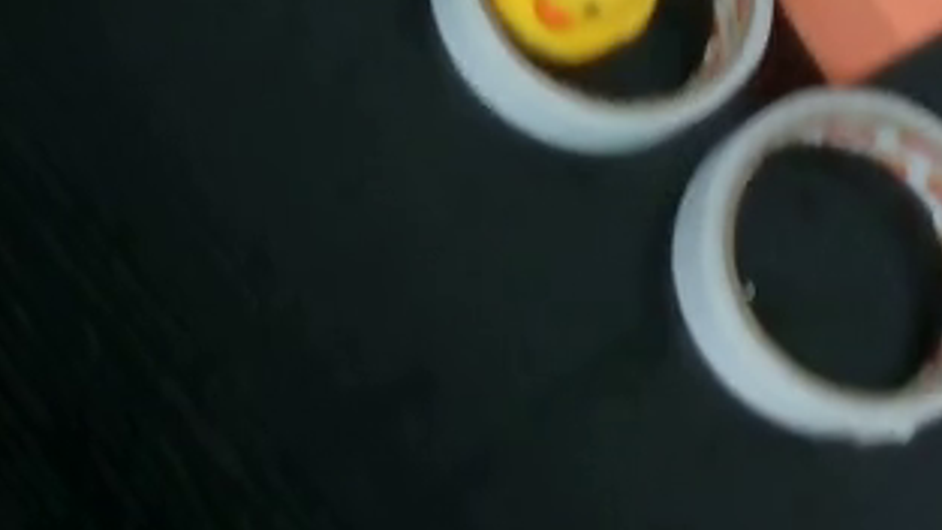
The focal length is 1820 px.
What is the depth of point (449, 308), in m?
0.474
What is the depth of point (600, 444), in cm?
48.0
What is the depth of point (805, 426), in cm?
49.1
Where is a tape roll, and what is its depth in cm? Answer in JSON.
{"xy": [883, 127], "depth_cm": 50.7}
